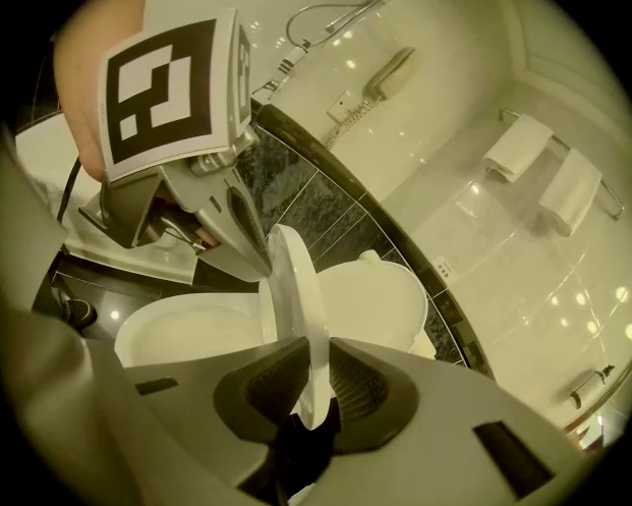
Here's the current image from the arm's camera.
farther object (point column 356, row 201 | point column 398, row 321)	Point column 356, row 201
depth to point column 408, row 280	34.8 centimeters
camera depth of point column 260, row 182	45.8 centimeters
camera-to-point column 326, row 137 distance	40.5 centimeters
